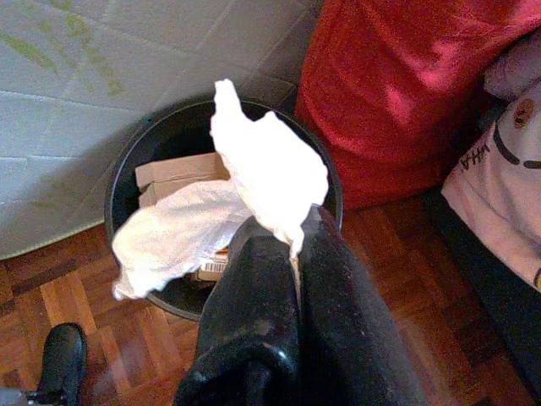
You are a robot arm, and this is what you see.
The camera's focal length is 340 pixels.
I'm checking: pixel [176, 270] further than 8 centimeters from the camera? (Y/N)

Y

is pixel [196, 285] nearer to camera compared to pixel [396, 249]
(Y/N)

Y

How much farther from the viewer is pixel [113, 317] than pixel [110, 216]? I need it in cm.

25.4 centimeters

Range to pixel [40, 46]? I need it in cm.

30.7 centimeters

need distance pixel [396, 249] to pixel [40, 46]
I need it in cm.

67.7 centimeters

depth from camera for pixel [373, 147]
I need it in cm.

47.9 centimeters

